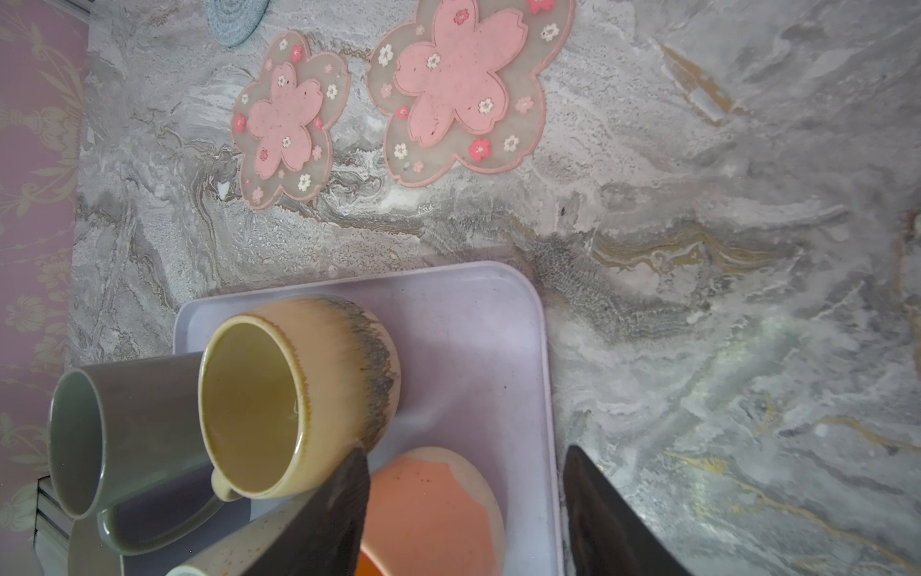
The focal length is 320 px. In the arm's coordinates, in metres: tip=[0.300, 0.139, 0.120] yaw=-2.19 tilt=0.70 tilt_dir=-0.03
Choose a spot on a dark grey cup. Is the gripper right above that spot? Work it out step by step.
Dark grey cup: pixel (126, 442)
Spot straight below the gripper: (536, 389)
Gap right in the picture ≈ -0.205 m
Gap up in the picture ≈ -0.024 m
Picture right, in the arm's axes = (cos(yaw), sin(yaw)) = (cos(-2.19), sin(-2.19)) = (-0.580, -0.814)
Picture up, in the arm's axes = (-sin(yaw), cos(yaw)) = (0.814, -0.580)
Move = gap right * picture right + gap up * picture up = -0.205 * (-0.580, -0.814) + (-0.024) * (0.814, -0.580) = (0.099, 0.181) m
New position = tip + move = (0.300, 0.139) + (0.099, 0.181) = (0.399, 0.320) m
Length of the move = sqrt(0.099^2 + 0.181^2) = 0.206 m
Lined up (within 0.02 m)? 0.206 >= 0.02, so no
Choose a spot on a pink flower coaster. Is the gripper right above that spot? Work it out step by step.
Pink flower coaster: pixel (289, 106)
Spot straight below the gripper: (536, 389)
Gap right in the picture ≈ -0.217 m
Gap up in the picture ≈ 0.220 m
Picture right, in the arm's axes = (cos(yaw), sin(yaw)) = (cos(-2.19), sin(-2.19)) = (-0.580, -0.814)
Picture up, in the arm's axes = (-sin(yaw), cos(yaw)) = (0.814, -0.580)
Move = gap right * picture right + gap up * picture up = -0.217 * (-0.580, -0.814) + 0.220 * (0.814, -0.580) = (0.305, 0.049) m
New position = tip + move = (0.300, 0.139) + (0.305, 0.049) = (0.605, 0.188) m
Length of the move = sqrt(0.305^2 + 0.049^2) = 0.309 m
Lined up (within 0.02 m)? 0.309 >= 0.02, so no
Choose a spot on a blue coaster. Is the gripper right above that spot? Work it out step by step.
Blue coaster: pixel (234, 18)
Spot straight below the gripper: (536, 389)
Gap right in the picture ≈ -0.293 m
Gap up in the picture ≈ 0.324 m
Picture right, in the arm's axes = (cos(yaw), sin(yaw)) = (cos(-2.19), sin(-2.19)) = (-0.580, -0.814)
Picture up, in the arm's axes = (-sin(yaw), cos(yaw)) = (0.814, -0.580)
Move = gap right * picture right + gap up * picture up = -0.293 * (-0.580, -0.814) + 0.324 * (0.814, -0.580) = (0.434, 0.051) m
New position = tip + move = (0.300, 0.139) + (0.434, 0.051) = (0.734, 0.190) m
Length of the move = sqrt(0.434^2 + 0.051^2) = 0.437 m
Lined up (within 0.02 m)? 0.437 >= 0.02, so no
